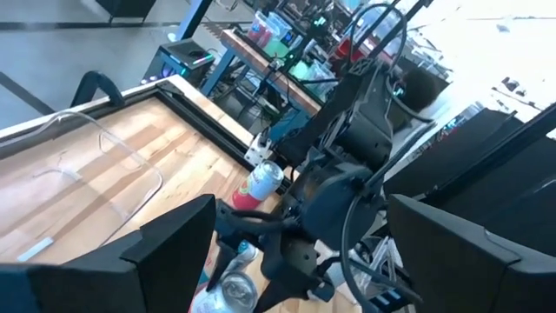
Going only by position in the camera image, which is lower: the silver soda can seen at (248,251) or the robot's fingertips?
the silver soda can seen at (248,251)
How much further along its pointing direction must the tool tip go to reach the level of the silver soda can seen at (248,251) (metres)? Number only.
0.217
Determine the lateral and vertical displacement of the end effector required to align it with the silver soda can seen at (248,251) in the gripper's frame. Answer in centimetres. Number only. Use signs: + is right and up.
(-5.4, -19.2)
